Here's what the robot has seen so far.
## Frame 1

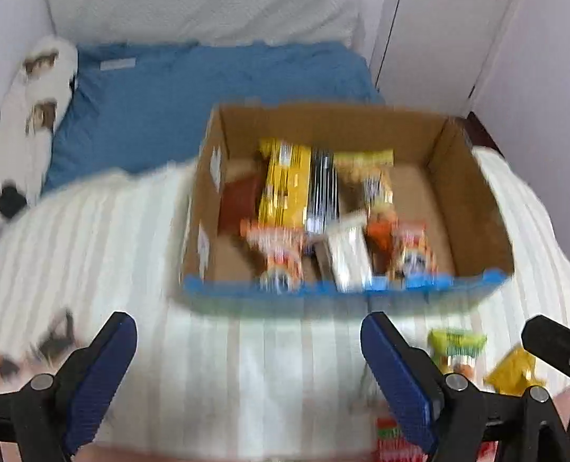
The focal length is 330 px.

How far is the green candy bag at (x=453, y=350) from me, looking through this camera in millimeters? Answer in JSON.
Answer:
{"result_mm": 321}
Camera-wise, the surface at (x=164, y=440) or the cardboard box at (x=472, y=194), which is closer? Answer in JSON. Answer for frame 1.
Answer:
{"result": "surface at (x=164, y=440)"}
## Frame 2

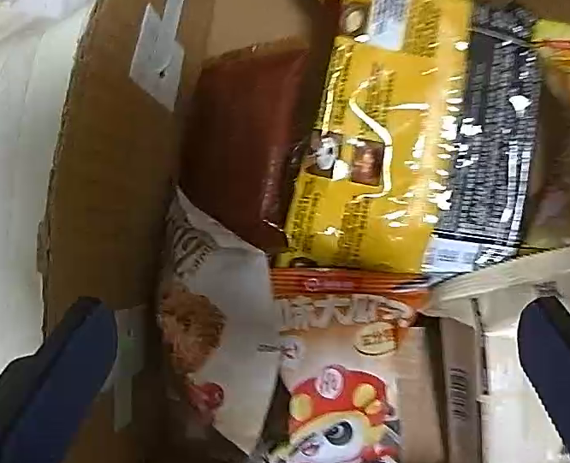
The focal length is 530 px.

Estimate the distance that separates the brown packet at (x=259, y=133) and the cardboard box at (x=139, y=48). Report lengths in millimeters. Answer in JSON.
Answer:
{"result_mm": 60}
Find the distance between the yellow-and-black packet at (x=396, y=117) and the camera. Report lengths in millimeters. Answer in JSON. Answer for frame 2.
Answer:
{"result_mm": 194}
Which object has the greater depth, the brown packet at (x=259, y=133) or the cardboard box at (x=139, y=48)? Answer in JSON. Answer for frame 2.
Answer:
{"result": "brown packet"}
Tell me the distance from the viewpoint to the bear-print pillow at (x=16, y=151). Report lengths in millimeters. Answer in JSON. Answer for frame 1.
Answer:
{"result_mm": 739}
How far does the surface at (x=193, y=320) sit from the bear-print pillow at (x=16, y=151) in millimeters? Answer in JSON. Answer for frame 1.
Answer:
{"result_mm": 908}
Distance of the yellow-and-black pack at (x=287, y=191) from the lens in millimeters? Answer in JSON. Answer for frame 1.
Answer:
{"result_mm": 397}
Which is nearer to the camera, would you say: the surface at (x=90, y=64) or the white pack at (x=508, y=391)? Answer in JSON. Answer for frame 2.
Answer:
{"result": "surface at (x=90, y=64)"}
